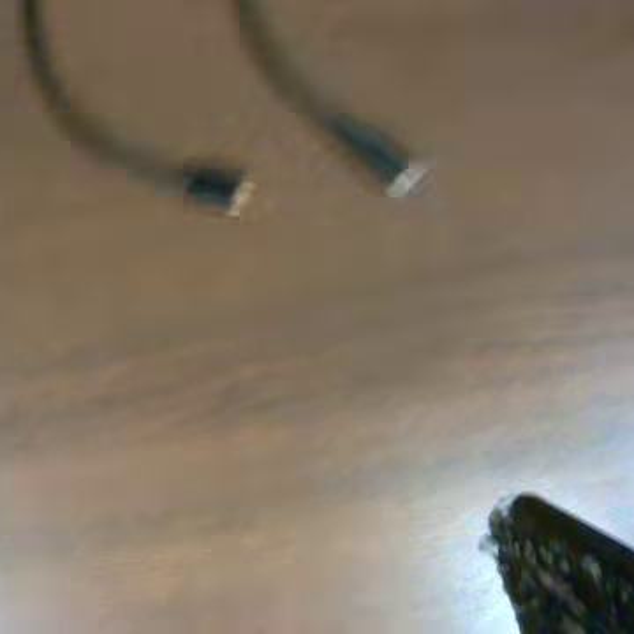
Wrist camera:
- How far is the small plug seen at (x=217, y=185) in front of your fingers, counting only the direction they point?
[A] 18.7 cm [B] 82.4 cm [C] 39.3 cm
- A
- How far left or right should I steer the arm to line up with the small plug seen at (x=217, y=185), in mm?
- Left: 10 mm
